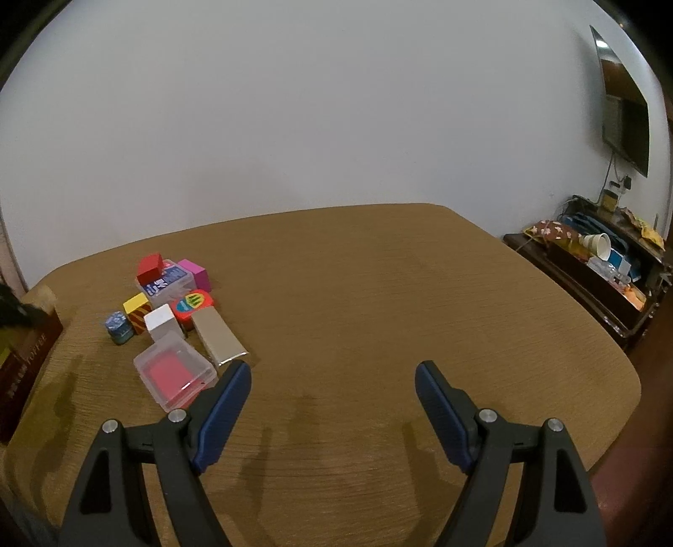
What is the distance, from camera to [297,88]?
0.38 metres

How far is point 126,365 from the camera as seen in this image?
0.18m

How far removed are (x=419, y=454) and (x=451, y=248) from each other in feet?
0.94

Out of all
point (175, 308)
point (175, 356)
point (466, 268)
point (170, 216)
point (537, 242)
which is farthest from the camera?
point (537, 242)

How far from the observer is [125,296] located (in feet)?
0.87

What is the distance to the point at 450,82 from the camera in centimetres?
39.2

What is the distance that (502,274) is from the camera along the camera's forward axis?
286 millimetres

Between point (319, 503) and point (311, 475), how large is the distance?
0.76 inches

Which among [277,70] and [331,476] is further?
[277,70]

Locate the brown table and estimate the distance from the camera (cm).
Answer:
[379, 295], 26.2 cm

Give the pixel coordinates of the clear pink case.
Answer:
[175, 377]

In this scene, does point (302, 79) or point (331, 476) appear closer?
point (331, 476)

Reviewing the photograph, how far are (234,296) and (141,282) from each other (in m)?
0.12

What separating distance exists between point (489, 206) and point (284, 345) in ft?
2.16

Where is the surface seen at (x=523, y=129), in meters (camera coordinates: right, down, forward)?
(0.522, -0.433, 0.456)

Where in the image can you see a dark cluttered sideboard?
[597, 269]

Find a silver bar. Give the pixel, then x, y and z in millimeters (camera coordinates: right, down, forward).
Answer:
(219, 339), at (-92, 42, 195)

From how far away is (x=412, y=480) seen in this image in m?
0.12

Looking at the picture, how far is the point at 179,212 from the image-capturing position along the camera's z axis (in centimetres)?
48.5

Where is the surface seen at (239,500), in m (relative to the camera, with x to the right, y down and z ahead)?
(-0.055, 0.124, 0.106)

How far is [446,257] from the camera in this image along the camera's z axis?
12.53 inches
